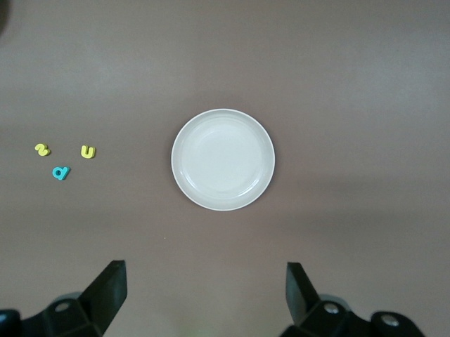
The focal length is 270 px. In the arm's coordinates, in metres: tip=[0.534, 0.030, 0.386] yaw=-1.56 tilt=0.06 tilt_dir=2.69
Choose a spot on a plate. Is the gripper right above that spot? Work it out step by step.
Plate: at (222, 150)
Spot straight below the gripper: (224, 167)
Gap right in the picture: about -0.003 m
Gap up in the picture: about 0.033 m
Picture right, in the arm's axes = (cos(yaw), sin(yaw)) = (cos(-1.56), sin(-1.56)) = (0.011, -1.000)
Picture up, in the arm's axes = (-sin(yaw), cos(yaw)) = (1.000, 0.011)
Move = gap right * picture right + gap up * picture up = -0.003 * (0.011, -1.000) + 0.033 * (1.000, 0.011) = (0.033, 0.003) m
Target = tip + move = (0.534, 0.030) + (0.033, 0.003) = (0.567, 0.033) m
Distance to move = sqrt(0.033^2 + 0.003^2) = 0.033 m
Lined up (within 0.02 m)? 0.033 >= 0.02, so no
